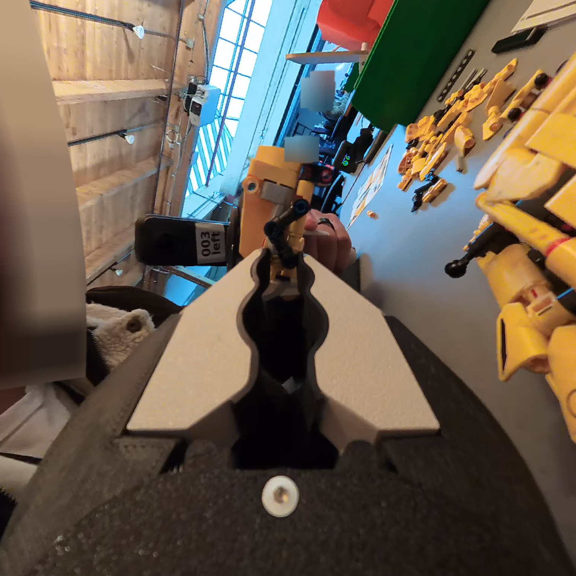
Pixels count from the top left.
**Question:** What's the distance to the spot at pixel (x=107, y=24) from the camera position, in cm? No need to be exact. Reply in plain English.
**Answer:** The camera sees the spot at pixel (x=107, y=24) at a depth of 325 cm.

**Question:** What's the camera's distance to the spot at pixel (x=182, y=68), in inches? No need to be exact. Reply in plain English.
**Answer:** The spot at pixel (x=182, y=68) has a depth from the camera of 180 in.

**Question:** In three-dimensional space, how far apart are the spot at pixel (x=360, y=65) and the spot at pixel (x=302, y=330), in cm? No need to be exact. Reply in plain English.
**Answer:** Measured in 3D, the distance from the spot at pixel (x=360, y=65) to the spot at pixel (x=302, y=330) is 89 cm.

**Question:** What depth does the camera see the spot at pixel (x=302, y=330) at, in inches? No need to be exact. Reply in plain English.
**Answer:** Measured from the camera, the spot at pixel (x=302, y=330) is 16 in away.

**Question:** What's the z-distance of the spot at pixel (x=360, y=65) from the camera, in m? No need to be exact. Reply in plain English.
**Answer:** The spot at pixel (x=360, y=65) is at a depth of 0.90 m.

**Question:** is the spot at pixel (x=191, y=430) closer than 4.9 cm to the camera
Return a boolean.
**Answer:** False

